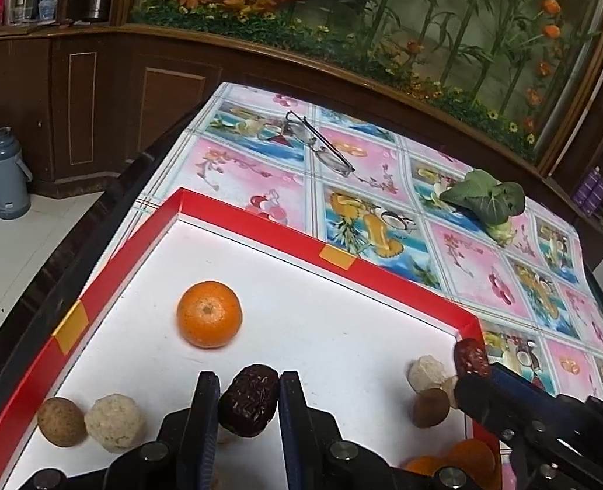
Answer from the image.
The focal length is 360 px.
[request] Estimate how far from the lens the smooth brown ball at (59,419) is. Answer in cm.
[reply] 10.7 cm
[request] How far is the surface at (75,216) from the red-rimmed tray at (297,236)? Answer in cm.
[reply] 128.3 cm
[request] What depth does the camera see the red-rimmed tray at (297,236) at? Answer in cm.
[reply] 25.1 cm
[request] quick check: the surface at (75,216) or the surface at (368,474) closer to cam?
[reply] the surface at (368,474)
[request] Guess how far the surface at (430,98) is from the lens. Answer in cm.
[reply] 118.4 cm
